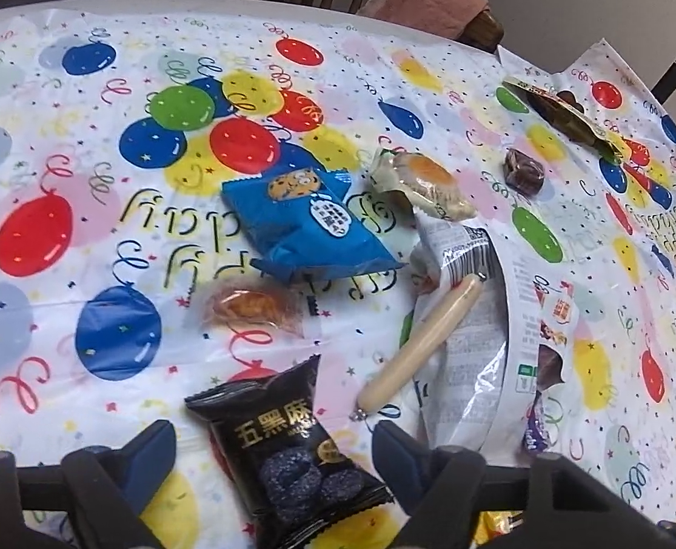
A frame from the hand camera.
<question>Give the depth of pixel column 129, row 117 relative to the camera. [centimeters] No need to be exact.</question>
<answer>25 cm</answer>
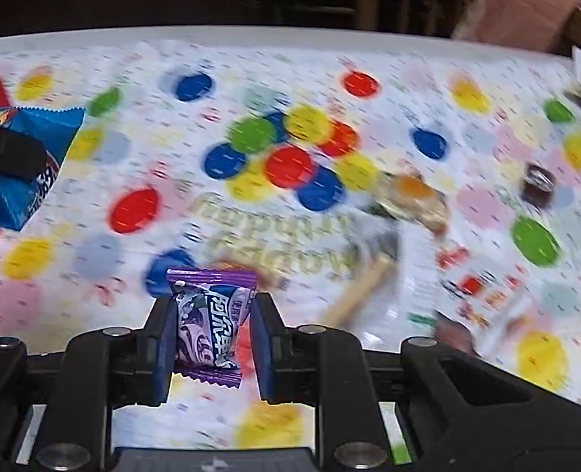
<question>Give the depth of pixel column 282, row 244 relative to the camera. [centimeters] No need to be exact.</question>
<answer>38 cm</answer>
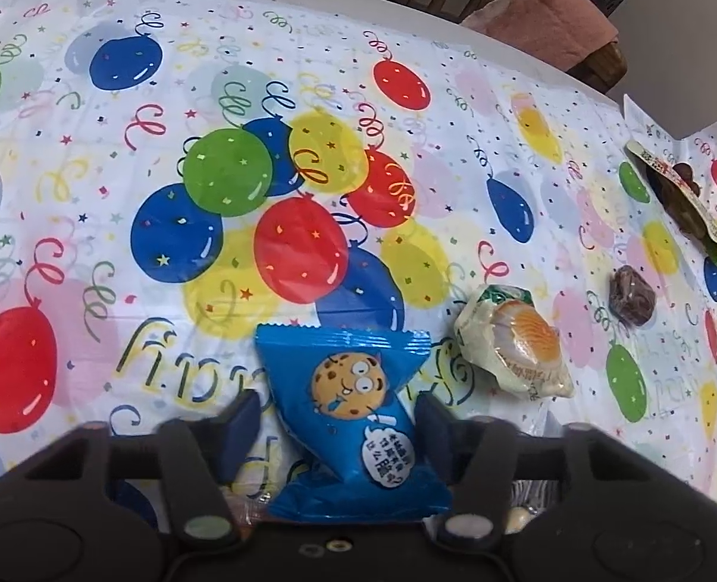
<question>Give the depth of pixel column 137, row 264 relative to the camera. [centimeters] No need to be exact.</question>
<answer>17 cm</answer>
